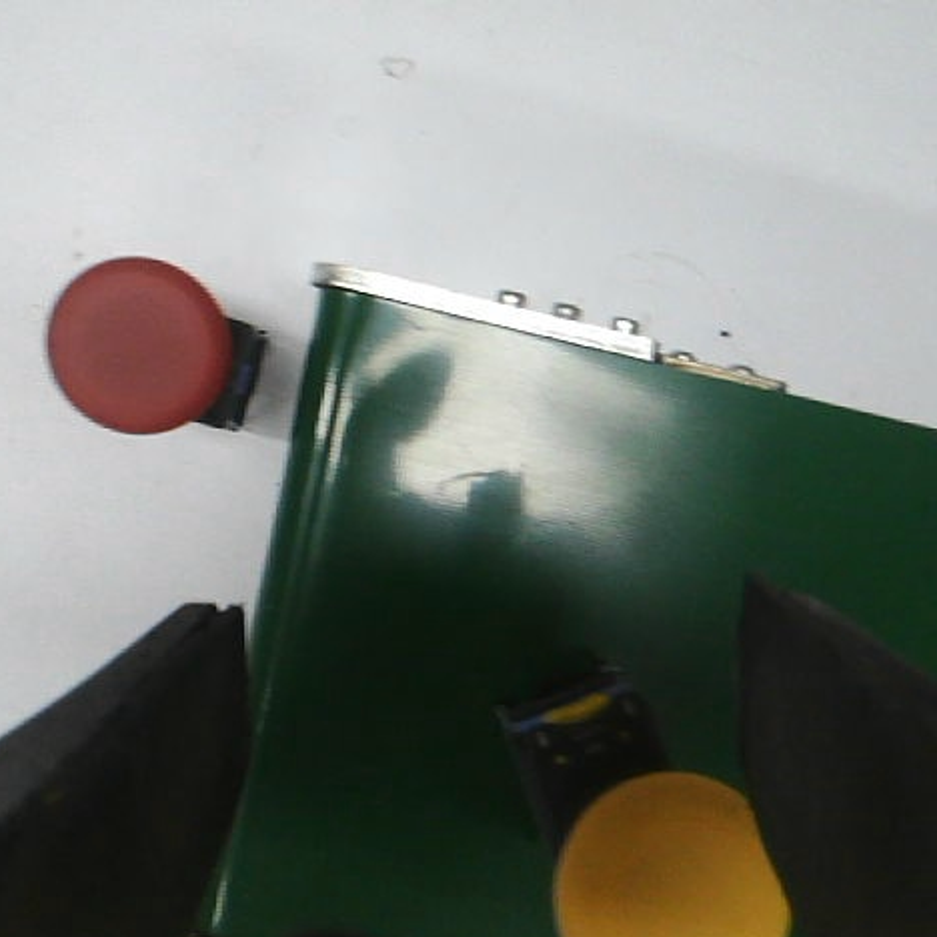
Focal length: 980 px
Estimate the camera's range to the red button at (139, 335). about 8.4 in
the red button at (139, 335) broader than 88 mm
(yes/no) no
